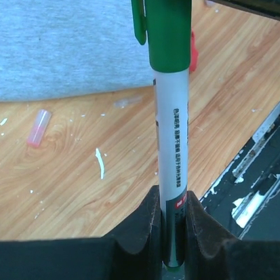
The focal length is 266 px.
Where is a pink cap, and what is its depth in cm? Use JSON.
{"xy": [39, 127], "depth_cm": 26.9}
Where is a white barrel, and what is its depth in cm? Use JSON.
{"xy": [171, 131], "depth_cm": 8.7}
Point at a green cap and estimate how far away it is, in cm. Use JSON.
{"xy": [170, 29], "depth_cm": 7.1}
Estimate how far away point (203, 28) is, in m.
0.348
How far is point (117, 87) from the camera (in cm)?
28.5
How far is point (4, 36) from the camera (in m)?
0.250
